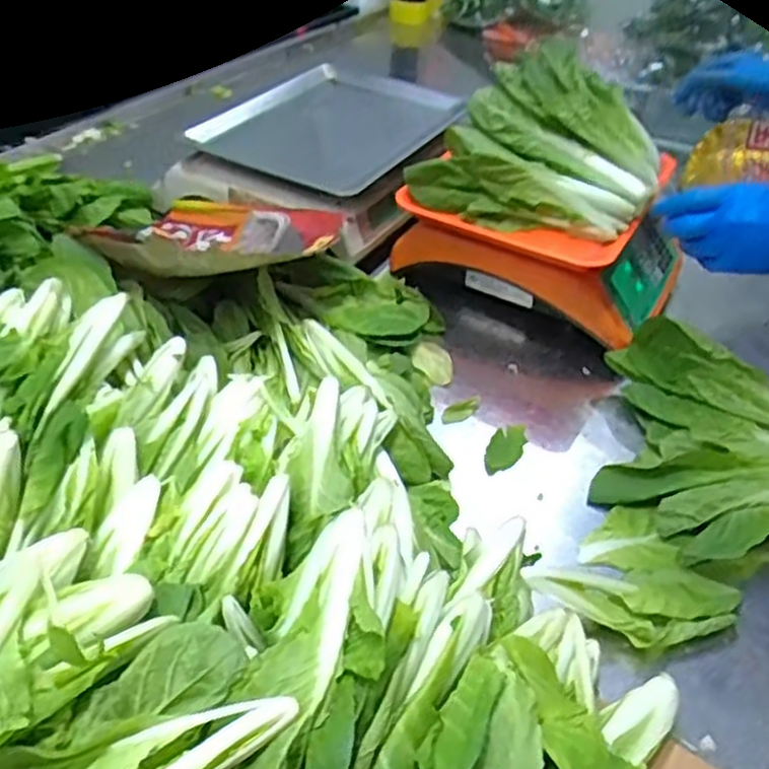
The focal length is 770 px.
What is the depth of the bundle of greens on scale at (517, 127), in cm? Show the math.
Edges: (572, 42), (427, 208)
Actual span: about 22.1 cm
Span in pixels = sqrt((572 - 427)^2 + (208 - 42)^2) = 220 px
Distance = focal length * actual span / span in pixels = 770 * 22.1 / 220 = 77.3 cm
